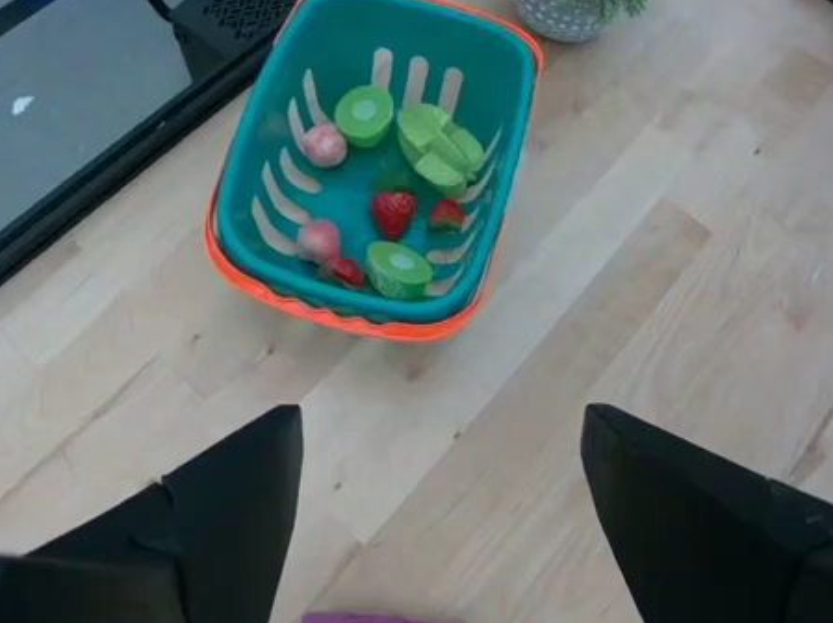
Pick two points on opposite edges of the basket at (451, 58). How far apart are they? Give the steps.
True span ≈ 16.0 cm
Edges: (240, 123), (507, 196)
Span in pixels = sqrt((507 - 240)^2 + (196 - 123)^2) = 277 px
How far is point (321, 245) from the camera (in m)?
0.407
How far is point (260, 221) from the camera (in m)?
0.395
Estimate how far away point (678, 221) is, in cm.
46.7
